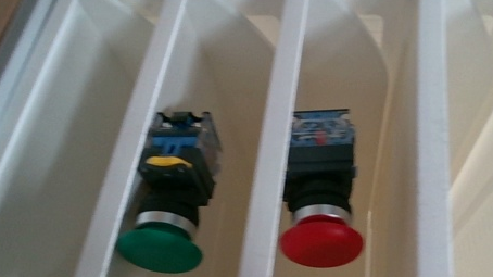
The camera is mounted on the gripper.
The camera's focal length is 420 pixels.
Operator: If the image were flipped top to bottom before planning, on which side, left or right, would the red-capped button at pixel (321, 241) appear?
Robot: right
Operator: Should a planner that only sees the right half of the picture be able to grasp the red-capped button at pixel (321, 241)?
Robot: yes
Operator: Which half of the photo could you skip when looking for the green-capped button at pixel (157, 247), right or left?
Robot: right
